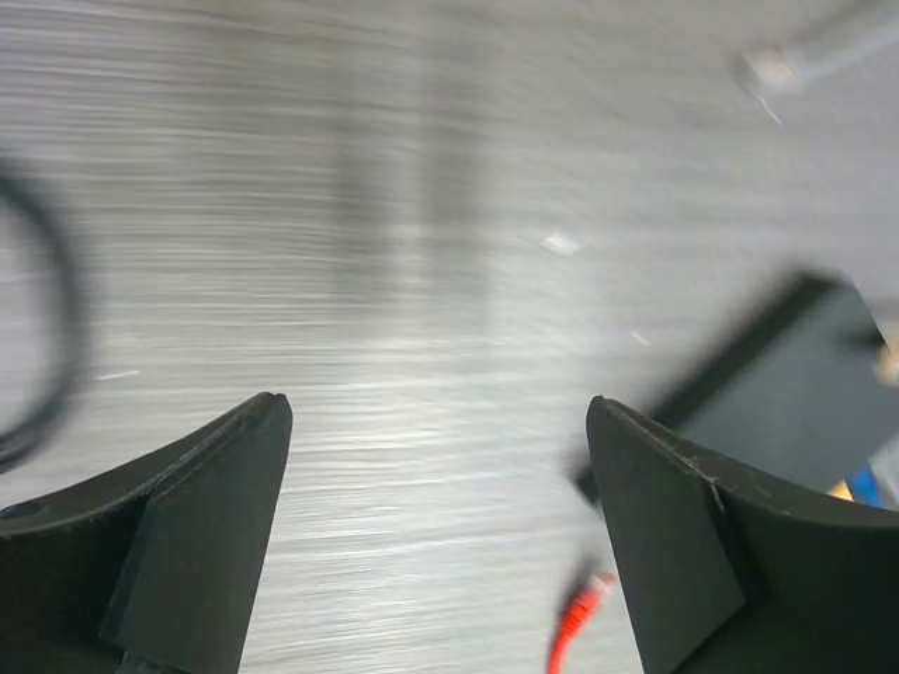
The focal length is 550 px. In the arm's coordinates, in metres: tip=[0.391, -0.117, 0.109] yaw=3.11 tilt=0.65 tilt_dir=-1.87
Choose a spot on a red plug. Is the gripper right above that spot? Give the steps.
Red plug: at (594, 596)
Spot straight below the gripper: (397, 329)
Gap right in the image ≈ 0.105 m
Gap up in the image ≈ -0.157 m
Image right, in the arm's axes = (cos(yaw), sin(yaw)) = (cos(3.11), sin(3.11)) = (-1.000, 0.032)
Image up, in the arm's axes = (-sin(yaw), cos(yaw)) = (-0.032, -1.000)
Move = gap right × image right + gap up × image up = 0.105 × (-1.000, 0.032) + (-0.157) × (-0.032, -1.000) = (-0.100, 0.160) m
New position = tip + move = (0.391, -0.117) + (-0.100, 0.160) = (0.291, 0.043) m
Length of the move = √((-0.100)² + 0.160²) = 0.189 m
Lined up (within 0.02 m)? 0.189 ≥ 0.02, so no
